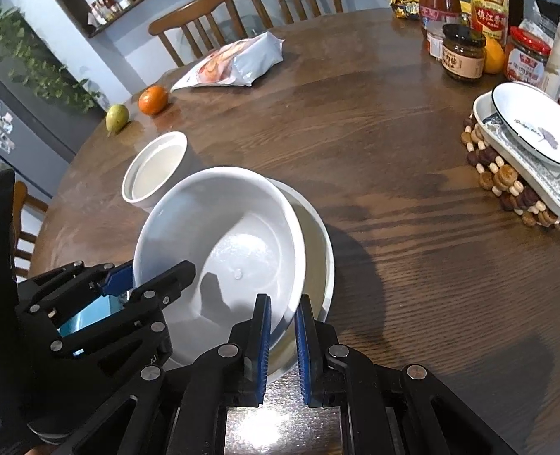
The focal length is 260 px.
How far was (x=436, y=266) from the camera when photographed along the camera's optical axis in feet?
0.516

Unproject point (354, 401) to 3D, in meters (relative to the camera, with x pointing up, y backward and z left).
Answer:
(-0.046, -0.055, -0.020)

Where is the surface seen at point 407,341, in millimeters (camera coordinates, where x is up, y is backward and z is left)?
(-75, -141, -85)

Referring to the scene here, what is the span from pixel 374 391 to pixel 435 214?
16.2cm

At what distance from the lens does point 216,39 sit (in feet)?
3.106

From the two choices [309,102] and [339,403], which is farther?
[309,102]

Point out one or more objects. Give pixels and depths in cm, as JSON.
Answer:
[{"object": "white bowl", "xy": [218, 218], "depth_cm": 17.2}, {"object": "wider pale plate", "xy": [318, 243], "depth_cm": 14.0}, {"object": "round dark wooden bench", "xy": [408, 201], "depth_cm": 18.7}]

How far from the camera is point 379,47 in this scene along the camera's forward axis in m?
0.309

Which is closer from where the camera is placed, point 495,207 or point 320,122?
point 495,207

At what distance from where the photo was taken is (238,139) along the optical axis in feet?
0.944

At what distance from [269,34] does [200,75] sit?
0.442 feet

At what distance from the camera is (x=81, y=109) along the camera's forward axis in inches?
39.39

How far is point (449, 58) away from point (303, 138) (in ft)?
0.727

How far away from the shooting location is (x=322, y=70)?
31.1cm

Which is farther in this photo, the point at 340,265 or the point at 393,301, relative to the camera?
the point at 340,265

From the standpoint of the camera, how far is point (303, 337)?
0.288 feet

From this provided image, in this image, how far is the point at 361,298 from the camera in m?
0.166

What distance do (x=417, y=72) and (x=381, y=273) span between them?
0.278 metres
